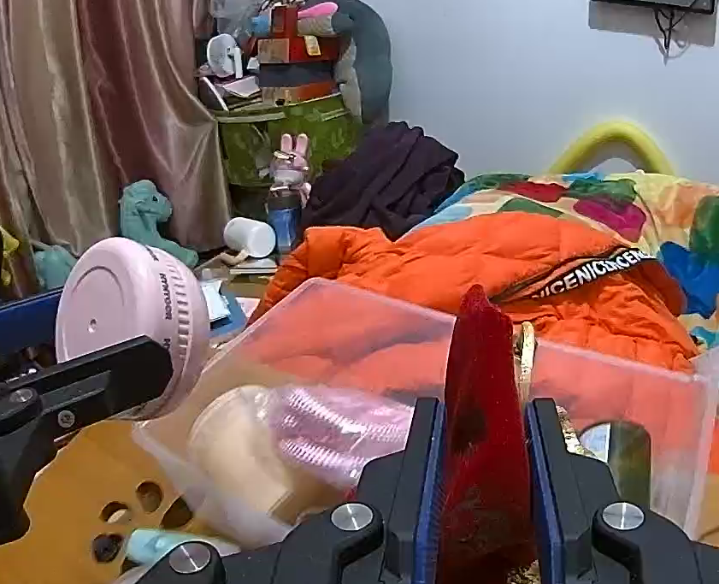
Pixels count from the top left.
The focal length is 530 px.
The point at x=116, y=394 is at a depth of 5.4 inches.
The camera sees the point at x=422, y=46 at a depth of 70.7 inches.
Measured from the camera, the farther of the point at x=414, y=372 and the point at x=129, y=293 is the point at x=414, y=372.
